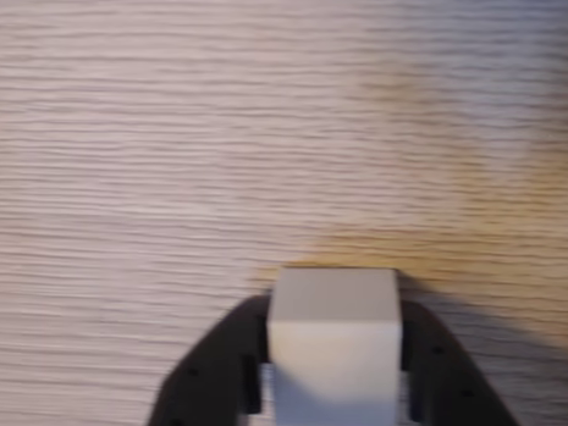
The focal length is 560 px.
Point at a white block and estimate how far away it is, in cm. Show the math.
Location: (334, 348)
Opposite edges: (267, 347), (400, 349)
Apparent span = sqrt((400 - 267)^2 + (349 - 347)^2) = 133 px
Physical span ≈ 2.8 cm
Depth = focal length * physical span / apparent span = 560 * 2.8 / 133 = 11.8 cm
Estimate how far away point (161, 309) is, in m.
0.139
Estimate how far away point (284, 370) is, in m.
0.119
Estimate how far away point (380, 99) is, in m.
0.122
